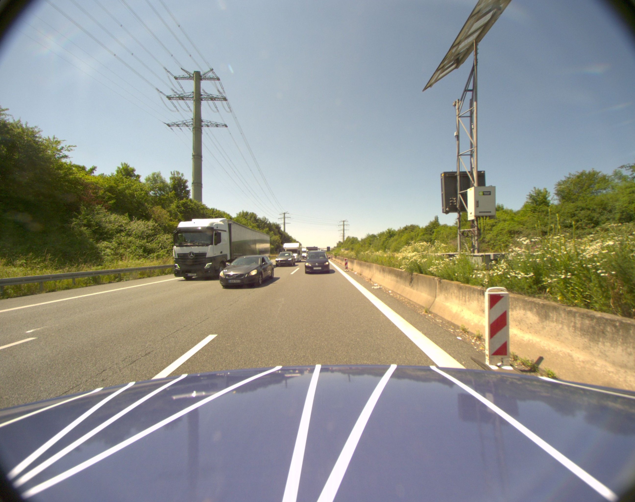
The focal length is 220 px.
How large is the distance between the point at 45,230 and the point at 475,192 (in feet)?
85.7

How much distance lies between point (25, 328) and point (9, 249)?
43.6ft

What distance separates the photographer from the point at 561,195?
29.0m

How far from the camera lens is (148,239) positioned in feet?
77.2

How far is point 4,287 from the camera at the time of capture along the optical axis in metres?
9.09

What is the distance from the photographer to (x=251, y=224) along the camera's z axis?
67.8 m

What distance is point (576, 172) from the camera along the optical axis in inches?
1130

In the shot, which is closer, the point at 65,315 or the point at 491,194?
the point at 491,194

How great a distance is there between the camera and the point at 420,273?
246 inches

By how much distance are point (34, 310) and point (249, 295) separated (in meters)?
6.62

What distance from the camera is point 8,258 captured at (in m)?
12.4

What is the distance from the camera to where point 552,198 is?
30260 mm

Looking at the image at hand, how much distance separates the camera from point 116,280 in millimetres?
14415

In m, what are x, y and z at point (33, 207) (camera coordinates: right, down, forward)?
(-19.32, -3.14, 15.08)

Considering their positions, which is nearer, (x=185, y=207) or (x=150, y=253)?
(x=150, y=253)

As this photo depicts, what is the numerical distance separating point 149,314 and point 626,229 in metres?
34.9

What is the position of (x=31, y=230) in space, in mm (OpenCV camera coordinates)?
(-20505, -1657, 15946)

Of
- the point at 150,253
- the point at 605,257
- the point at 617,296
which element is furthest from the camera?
the point at 150,253

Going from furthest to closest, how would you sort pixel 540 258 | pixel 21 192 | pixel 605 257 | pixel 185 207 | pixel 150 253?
pixel 185 207 → pixel 150 253 → pixel 21 192 → pixel 540 258 → pixel 605 257

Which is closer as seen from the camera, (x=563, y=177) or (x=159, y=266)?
(x=159, y=266)

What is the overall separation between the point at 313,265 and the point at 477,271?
11.5 m

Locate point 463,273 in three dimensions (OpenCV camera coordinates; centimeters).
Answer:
(282, 39, 435)

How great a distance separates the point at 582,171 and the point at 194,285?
44.8 m
